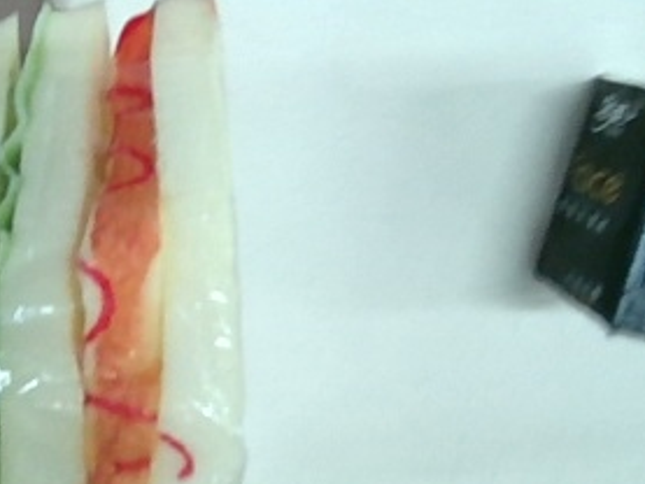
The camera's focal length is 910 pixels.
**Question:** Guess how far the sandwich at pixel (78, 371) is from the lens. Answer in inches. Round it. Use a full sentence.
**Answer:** From the look of it, the sandwich at pixel (78, 371) is 5 inches from the camera.

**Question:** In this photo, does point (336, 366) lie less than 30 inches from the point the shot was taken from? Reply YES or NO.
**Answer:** YES

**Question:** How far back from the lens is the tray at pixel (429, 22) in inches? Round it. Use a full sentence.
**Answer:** Along the camera's viewing axis, the tray at pixel (429, 22) is 12 inches out.

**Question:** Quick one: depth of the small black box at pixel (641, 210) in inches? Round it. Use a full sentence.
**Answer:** In camera coordinates, the small black box at pixel (641, 210) has a depth of 11 inches.

